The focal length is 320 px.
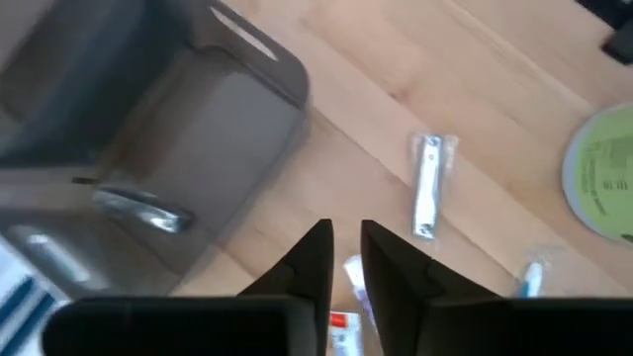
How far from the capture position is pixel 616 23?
242 mm

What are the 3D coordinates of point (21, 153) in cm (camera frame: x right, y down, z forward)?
(-19.5, -1.8, 20.7)

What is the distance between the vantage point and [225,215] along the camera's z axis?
0.26 m

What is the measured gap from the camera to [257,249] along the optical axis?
10.28 inches

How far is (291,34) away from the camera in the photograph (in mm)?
268

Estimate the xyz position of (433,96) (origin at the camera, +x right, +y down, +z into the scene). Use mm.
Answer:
(91, -68, 255)

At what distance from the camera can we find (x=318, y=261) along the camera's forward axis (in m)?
0.07

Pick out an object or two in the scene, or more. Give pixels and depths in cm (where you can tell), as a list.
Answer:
- small tube (345, 321): 23.5 cm
- clear pack (426, 185)

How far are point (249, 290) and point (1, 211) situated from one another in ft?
0.79

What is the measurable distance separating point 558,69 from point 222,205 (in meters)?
0.29

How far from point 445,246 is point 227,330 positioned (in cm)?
24.2

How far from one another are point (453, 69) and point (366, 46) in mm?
72

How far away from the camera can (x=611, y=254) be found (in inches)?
9.34

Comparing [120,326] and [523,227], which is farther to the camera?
[523,227]

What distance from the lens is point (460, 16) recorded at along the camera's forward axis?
25.3 centimetres

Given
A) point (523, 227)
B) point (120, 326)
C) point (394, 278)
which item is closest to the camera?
point (120, 326)

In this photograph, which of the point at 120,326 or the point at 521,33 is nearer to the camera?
the point at 120,326

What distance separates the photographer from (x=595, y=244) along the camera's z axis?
0.784 feet
